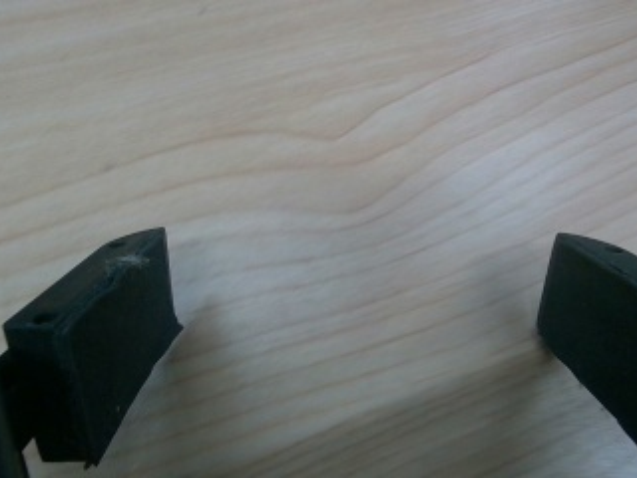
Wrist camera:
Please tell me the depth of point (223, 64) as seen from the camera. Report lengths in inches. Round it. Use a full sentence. The z-distance from the camera to point (223, 64) is 6 inches.
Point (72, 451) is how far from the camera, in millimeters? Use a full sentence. Point (72, 451) sits 66 millimeters from the camera.
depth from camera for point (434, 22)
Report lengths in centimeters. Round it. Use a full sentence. From the viewpoint of this photo, point (434, 22) is 15 centimeters away.
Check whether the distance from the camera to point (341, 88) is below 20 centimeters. yes
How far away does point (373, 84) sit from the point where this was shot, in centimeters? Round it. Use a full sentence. Point (373, 84) lies at roughly 14 centimeters from the camera.
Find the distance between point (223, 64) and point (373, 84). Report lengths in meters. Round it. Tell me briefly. Straight-line distance, point (223, 64) to point (373, 84): 0.05 meters.
